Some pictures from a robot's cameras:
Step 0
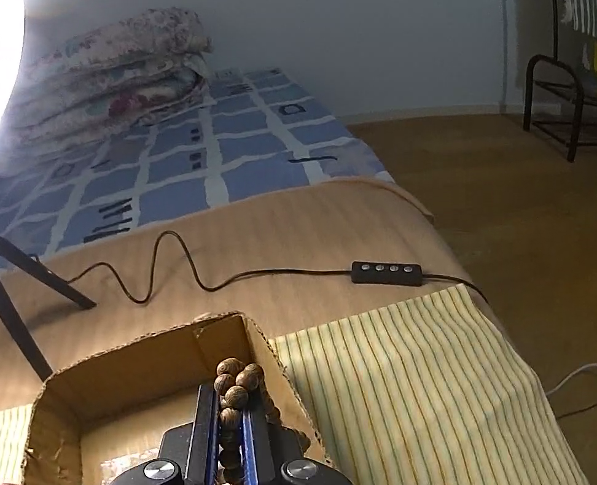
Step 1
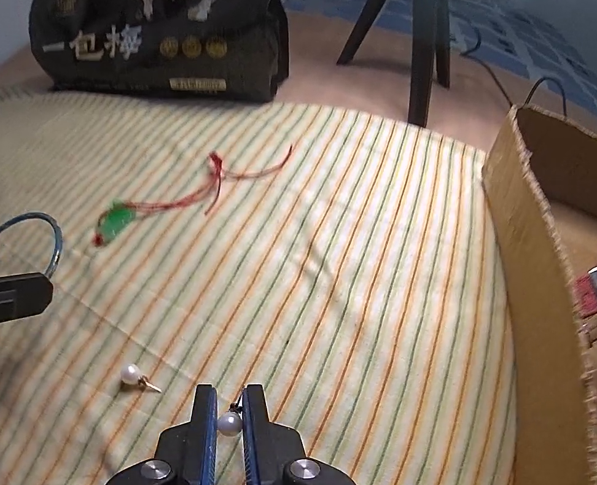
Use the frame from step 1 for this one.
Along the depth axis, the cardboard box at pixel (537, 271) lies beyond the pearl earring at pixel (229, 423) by 3.4cm.
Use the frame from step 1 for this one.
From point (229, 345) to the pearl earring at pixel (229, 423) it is 4.7cm.
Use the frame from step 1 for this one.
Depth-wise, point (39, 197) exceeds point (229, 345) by 5.3cm.
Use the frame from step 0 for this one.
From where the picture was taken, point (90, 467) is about 20.9cm away.
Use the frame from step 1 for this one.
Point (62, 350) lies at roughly 14.5cm from the camera.
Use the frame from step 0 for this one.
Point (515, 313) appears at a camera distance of 72.3cm.
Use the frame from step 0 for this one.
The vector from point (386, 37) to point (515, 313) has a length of 121.8cm.
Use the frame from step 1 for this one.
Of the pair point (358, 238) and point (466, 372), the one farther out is point (358, 238).
